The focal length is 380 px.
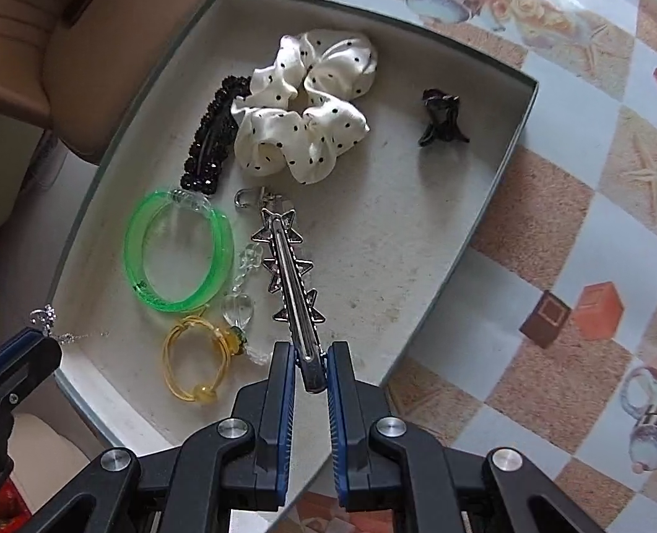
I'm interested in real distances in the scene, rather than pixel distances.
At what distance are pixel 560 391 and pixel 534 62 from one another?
7.27 inches

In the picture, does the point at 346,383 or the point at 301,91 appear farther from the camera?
the point at 301,91

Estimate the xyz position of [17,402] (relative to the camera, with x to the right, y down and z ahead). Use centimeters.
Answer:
(-13.9, 6.3, 12.1)

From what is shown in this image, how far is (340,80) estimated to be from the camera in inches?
6.96

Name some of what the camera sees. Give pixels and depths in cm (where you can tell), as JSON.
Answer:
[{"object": "yellow cord bracelet", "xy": [194, 363]}, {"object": "green bangle", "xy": [179, 251]}, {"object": "polka-dot scrunchie", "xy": [311, 102], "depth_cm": 18.4}, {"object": "silver star hair clip", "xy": [289, 263], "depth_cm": 13.1}, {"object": "black beaded clip", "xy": [212, 133], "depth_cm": 21.3}, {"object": "shallow white tray", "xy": [448, 232], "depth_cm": 18.4}]

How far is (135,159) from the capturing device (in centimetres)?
22.5

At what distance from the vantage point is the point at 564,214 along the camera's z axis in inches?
6.73

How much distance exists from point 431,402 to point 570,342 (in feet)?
0.262

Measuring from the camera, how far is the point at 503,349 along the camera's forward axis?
176mm

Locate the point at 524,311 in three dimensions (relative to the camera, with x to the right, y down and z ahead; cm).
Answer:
(9.9, 2.3, 17.4)

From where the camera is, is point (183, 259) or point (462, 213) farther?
point (183, 259)

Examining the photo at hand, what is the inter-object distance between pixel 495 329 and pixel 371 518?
0.421 feet

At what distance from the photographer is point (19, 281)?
1.091m

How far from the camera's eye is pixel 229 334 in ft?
0.648

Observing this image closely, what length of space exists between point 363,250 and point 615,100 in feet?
0.593

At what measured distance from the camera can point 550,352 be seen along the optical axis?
6.65 inches

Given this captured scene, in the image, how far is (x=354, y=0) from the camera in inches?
8.25

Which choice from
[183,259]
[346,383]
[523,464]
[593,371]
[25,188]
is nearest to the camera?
[523,464]
